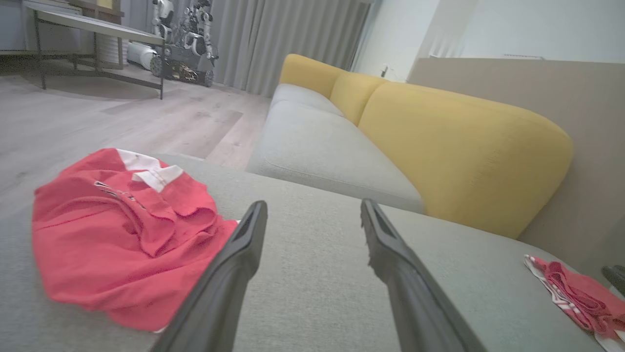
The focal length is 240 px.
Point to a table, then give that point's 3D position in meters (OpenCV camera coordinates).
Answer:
[97,27], at (-1.299, -0.967, 1.363)

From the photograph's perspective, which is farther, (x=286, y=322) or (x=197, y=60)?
(x=197, y=60)

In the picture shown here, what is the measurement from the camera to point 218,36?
10.432ft

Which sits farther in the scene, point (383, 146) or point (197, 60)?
point (197, 60)

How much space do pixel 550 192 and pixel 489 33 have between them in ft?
4.25

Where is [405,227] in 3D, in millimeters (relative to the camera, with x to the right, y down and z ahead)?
(175, 76, 447)

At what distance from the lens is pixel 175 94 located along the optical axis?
2222mm

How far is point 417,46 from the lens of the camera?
1.74 m

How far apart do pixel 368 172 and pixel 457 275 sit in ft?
1.43

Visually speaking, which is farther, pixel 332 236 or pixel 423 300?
pixel 332 236

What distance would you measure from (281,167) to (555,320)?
597mm

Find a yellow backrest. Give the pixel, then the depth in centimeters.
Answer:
(464, 146), 71.3 centimeters

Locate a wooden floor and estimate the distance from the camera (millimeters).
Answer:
(122, 112), 1464 millimeters

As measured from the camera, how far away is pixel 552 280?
392 mm

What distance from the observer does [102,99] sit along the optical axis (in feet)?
5.10

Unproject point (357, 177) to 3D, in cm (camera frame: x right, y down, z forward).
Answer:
(13.4, -2.8, 70.5)

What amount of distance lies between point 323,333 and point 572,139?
0.97 meters

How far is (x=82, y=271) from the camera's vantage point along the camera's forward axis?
0.18m

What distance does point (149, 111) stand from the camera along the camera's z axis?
5.323 feet

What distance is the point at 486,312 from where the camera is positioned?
0.30 m
